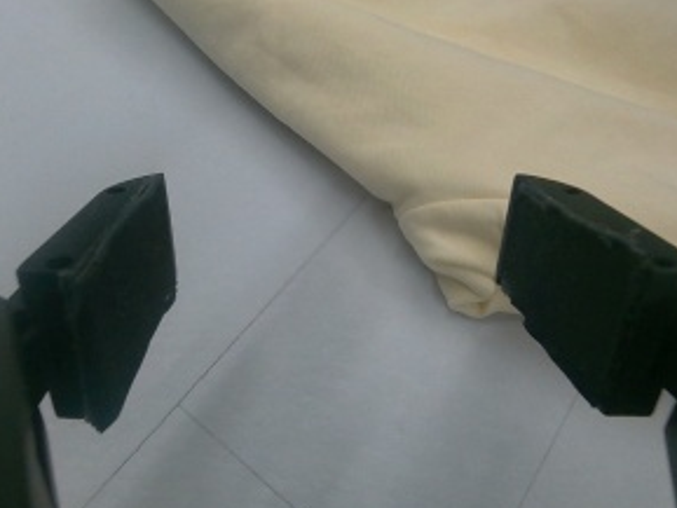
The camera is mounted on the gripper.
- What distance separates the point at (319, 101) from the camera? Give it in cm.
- 17.4 cm
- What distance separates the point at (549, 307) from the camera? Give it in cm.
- 9.8 cm
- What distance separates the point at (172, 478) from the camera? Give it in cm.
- 13.3 cm
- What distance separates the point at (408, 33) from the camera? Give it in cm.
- 17.7 cm
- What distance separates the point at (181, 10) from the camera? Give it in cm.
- 18.8 cm
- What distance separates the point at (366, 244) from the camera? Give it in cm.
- 17.7 cm
